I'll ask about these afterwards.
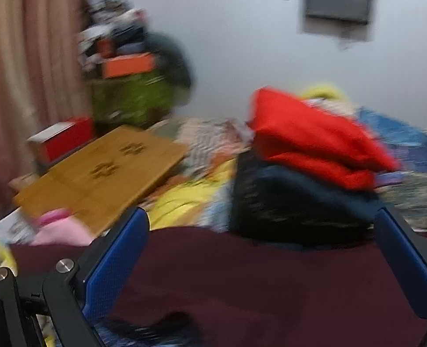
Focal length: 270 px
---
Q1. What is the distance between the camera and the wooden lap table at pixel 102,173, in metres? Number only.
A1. 0.73

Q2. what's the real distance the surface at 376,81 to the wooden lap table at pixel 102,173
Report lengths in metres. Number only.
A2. 1.48

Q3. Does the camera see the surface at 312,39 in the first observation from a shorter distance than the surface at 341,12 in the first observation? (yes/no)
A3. no

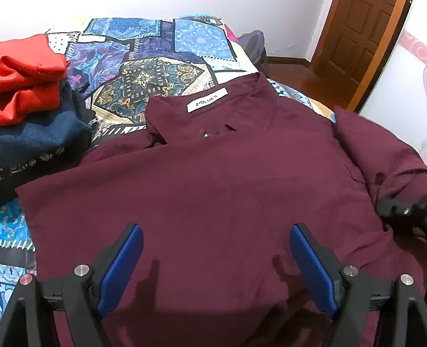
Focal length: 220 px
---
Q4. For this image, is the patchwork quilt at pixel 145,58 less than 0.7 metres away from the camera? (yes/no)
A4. yes

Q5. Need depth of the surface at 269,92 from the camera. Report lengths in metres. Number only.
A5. 0.30

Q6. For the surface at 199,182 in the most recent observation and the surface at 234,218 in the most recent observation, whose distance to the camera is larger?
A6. surface at 199,182 in the most recent observation

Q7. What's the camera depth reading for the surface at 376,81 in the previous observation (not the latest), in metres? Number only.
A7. 1.30

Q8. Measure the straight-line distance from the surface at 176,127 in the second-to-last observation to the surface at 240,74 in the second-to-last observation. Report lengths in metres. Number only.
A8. 0.68

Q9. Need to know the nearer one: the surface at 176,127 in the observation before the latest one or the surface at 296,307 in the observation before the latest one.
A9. surface at 296,307 in the observation before the latest one

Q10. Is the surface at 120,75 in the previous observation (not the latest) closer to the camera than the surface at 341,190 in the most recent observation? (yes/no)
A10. no

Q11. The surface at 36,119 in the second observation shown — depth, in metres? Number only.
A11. 0.19

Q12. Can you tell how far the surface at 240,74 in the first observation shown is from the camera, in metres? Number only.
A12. 1.61

